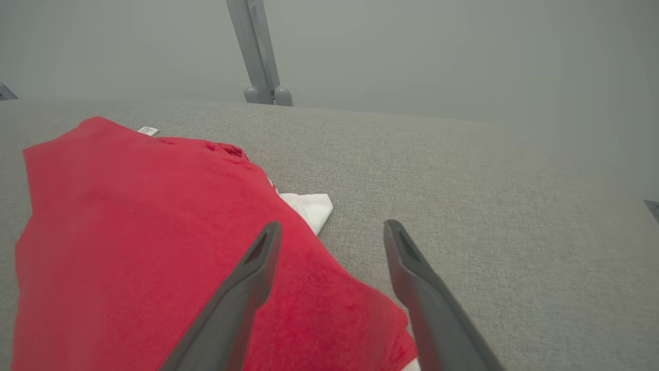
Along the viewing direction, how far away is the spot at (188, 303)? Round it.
14 centimetres

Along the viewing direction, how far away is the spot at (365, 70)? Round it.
51 centimetres

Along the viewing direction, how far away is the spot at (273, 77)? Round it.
58 centimetres

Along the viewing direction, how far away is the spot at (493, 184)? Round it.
22 centimetres

